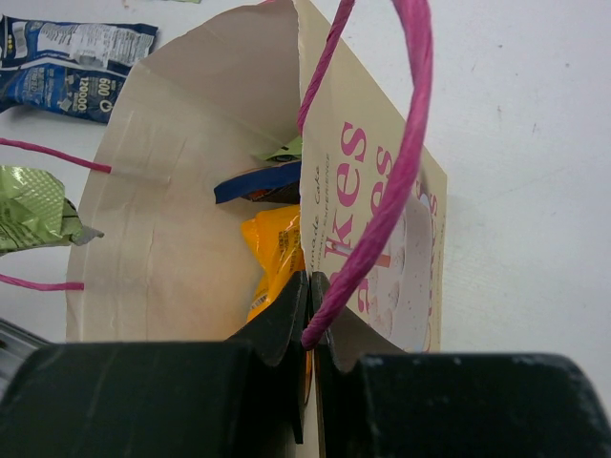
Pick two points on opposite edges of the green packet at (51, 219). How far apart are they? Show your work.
Physical span ≈ 2.3 cm
Endpoints: (51, 176), (51, 245)
Apparent span = 245 − 176 = 69 px
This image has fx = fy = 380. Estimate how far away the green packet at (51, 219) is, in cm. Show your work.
Depth = focal length × physical span ÷ apparent span = 380 × 2.3 ÷ 69 = 12.7 cm
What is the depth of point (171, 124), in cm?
24.6
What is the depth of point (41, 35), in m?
0.492
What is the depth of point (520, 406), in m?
0.030
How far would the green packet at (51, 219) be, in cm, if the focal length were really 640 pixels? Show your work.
Depth = focal length × physical span ÷ apparent span = 640 × 2.3 ÷ 69 = 21.3 cm
